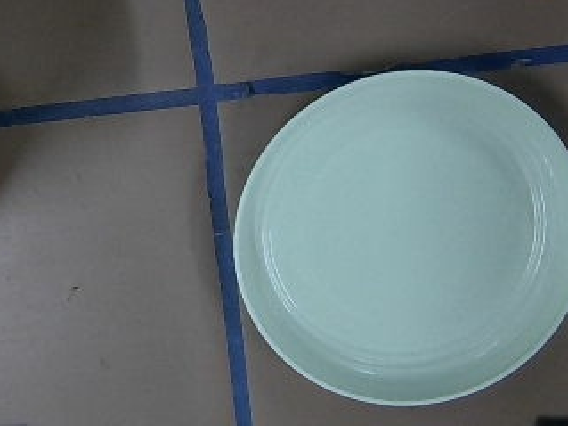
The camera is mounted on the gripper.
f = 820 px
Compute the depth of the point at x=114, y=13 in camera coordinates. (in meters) ~0.454 metres
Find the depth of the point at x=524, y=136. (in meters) ~0.471 metres
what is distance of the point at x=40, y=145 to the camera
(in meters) ~0.475 metres
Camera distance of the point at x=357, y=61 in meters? ~0.470 metres
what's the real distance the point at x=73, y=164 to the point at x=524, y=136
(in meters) ~0.259 metres
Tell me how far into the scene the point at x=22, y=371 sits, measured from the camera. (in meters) ~0.519 metres
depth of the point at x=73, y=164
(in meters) ~0.480 metres
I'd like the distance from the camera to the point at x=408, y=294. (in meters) ~0.507 metres
